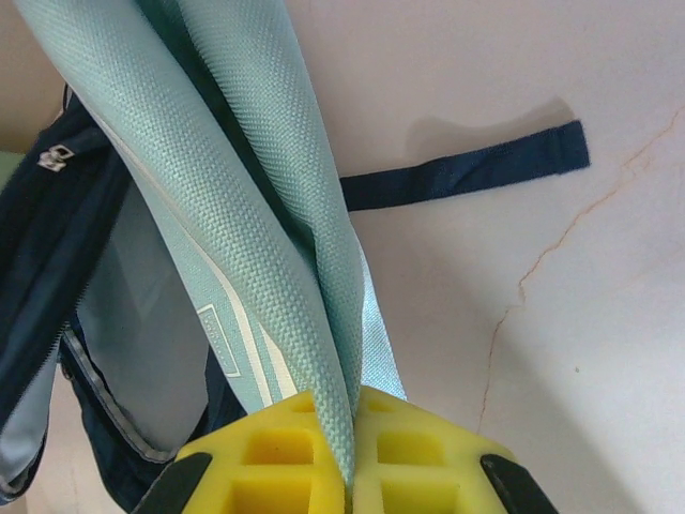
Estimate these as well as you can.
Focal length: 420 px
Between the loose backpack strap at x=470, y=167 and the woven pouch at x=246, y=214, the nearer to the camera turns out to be the woven pouch.
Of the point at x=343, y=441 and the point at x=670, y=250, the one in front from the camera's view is the point at x=343, y=441.
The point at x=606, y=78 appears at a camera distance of 199 mm.
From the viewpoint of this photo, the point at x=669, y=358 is 184 mm away.
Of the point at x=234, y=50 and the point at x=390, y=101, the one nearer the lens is the point at x=234, y=50.
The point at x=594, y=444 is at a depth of 201 mm.
